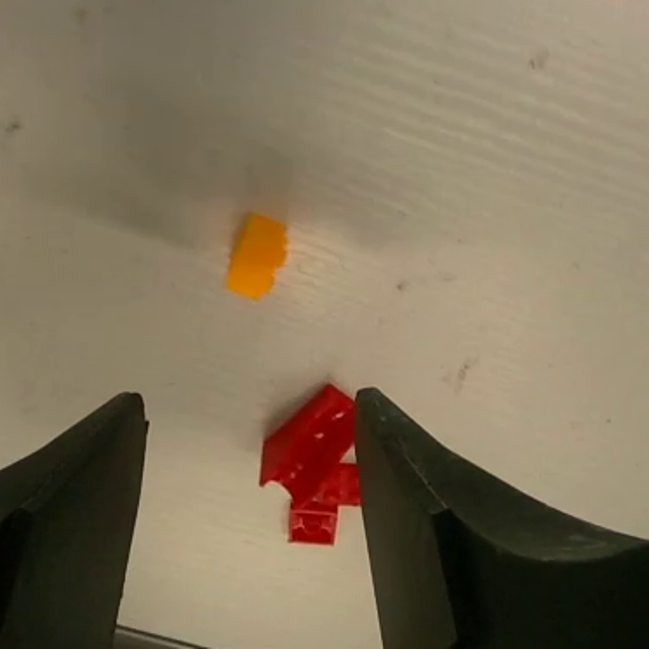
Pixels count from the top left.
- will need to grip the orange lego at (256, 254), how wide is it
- 14 millimetres.
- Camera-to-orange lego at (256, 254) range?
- 170 millimetres.
